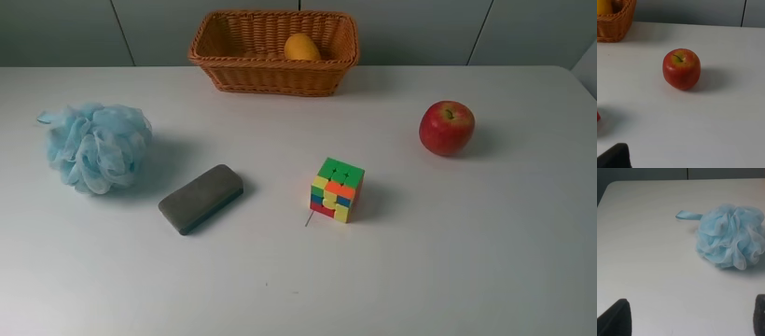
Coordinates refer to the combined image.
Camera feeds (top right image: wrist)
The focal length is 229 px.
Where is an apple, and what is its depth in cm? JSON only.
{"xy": [681, 68], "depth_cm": 44.4}
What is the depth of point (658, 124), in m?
0.433
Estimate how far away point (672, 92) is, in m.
0.487
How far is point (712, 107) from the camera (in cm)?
47.0
